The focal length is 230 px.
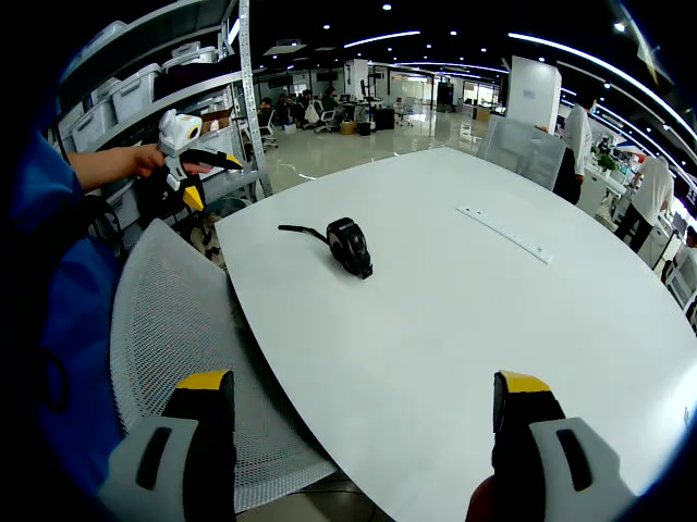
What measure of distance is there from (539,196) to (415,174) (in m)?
0.53

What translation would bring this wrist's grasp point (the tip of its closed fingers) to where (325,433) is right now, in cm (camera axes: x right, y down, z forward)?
(-4.3, 14.4, 10.4)

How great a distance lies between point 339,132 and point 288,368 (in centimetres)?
538.9

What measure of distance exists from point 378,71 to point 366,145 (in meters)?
2.91

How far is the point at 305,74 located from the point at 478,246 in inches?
270.76

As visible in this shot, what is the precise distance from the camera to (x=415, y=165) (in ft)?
2.72

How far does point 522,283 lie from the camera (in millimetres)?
382

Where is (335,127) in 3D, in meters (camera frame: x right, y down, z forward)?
(-0.493, -3.263, 4.706)

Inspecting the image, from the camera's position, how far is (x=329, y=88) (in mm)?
4723

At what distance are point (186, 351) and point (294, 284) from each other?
0.24m

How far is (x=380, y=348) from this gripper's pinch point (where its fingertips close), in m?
0.20

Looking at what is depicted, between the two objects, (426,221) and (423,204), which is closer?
(426,221)

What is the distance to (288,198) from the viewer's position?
672 millimetres

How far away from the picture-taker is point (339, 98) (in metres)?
4.68

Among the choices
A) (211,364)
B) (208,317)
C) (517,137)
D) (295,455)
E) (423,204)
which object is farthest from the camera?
(517,137)

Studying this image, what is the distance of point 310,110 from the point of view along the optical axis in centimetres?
449.6

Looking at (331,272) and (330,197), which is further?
(330,197)

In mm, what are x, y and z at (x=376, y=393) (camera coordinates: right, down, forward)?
(25, 164, 268)

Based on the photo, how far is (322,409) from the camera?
253 mm

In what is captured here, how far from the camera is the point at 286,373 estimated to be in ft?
0.95

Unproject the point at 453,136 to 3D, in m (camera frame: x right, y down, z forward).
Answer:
(2.018, -2.731, 3.979)

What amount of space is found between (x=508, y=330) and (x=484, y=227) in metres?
0.30

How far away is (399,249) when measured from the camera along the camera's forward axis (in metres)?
0.47

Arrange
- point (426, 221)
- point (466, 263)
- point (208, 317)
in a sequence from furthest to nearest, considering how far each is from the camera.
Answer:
1. point (426, 221)
2. point (466, 263)
3. point (208, 317)

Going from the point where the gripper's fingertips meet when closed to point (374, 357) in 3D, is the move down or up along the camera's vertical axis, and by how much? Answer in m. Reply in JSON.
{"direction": "down", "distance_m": 0.065}

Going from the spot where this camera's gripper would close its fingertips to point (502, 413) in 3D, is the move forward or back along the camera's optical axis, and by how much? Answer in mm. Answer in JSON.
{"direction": "back", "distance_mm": 57}

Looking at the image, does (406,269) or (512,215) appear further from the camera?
(512,215)
